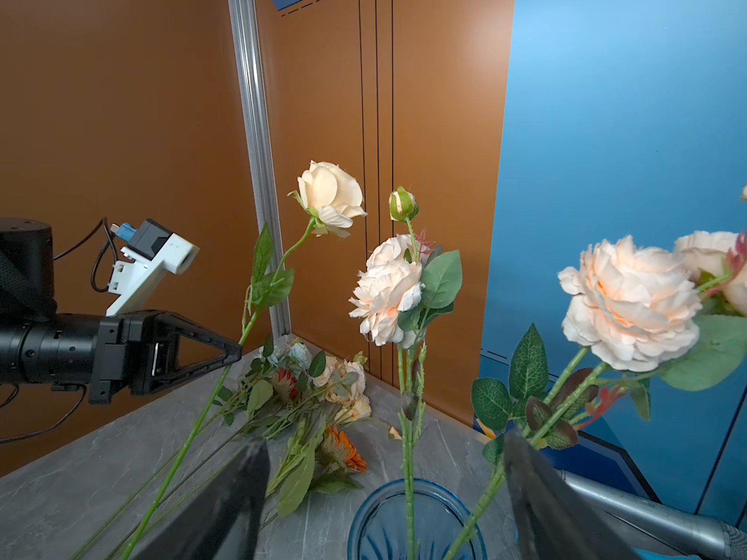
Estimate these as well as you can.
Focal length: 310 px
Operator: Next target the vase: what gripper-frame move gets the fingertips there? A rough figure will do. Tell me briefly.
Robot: The gripper-frame move from the fingertips to the vase is 10mm left, 205mm down and 74mm forward.
